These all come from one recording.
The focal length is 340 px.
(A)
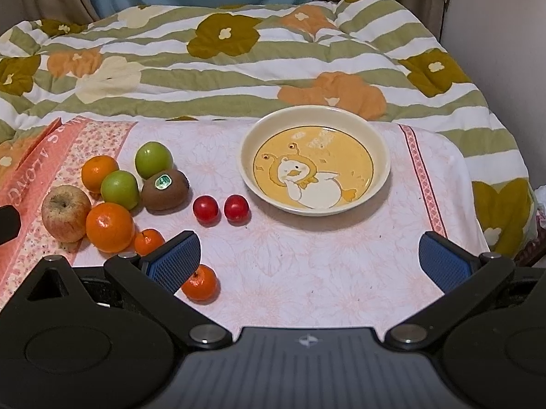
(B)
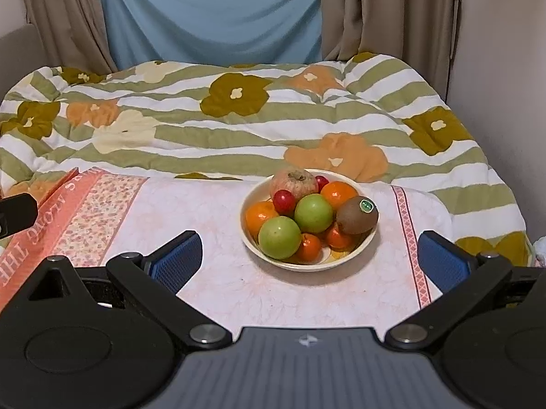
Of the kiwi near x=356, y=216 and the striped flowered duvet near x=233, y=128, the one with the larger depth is the striped flowered duvet.
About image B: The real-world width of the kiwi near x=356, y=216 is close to 0.059 metres.
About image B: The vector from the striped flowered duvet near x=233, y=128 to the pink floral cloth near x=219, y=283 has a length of 0.687 metres.
